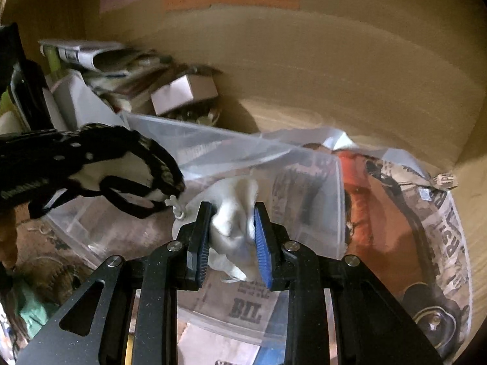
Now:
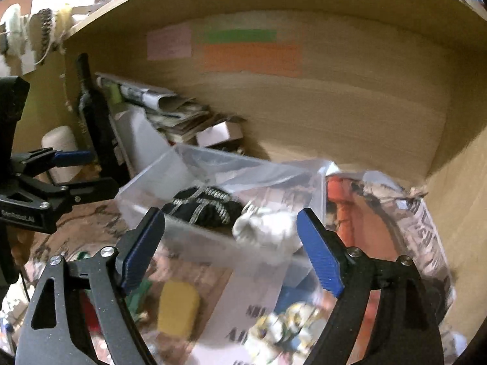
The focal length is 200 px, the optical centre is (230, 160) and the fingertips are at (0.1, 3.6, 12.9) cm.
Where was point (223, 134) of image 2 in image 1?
[185, 94]
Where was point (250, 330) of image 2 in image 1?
out of view
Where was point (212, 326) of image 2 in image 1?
out of view
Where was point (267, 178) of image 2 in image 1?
[250, 154]
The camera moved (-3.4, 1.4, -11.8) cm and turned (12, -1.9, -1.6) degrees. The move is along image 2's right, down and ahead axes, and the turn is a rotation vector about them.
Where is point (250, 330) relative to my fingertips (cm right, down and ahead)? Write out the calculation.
In image 1: out of view, so can't triangulate
Depth by eye ≈ 13.9 cm
Right of the camera ≈ 1.9 cm
Down from the camera ≈ 16.3 cm
Offset = (right, down, depth) - fingertips = (1.9, 16.3, 13.9) - (0.1, 3.6, 12.9) = (1.8, 12.7, 1.0) cm
Between the fingers? no
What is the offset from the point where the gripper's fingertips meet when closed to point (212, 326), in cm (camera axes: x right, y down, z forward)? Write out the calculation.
In image 1: out of view, so can't triangulate
Depth by eye ≈ 15.7 cm
Right of the camera ≈ -1.9 cm
Down from the camera ≈ 17.6 cm
Offset = (right, down, depth) - fingertips = (-1.9, 17.6, 15.7) - (0.1, 3.6, 12.9) = (-2.0, 14.0, 2.8) cm
Between the fingers? no
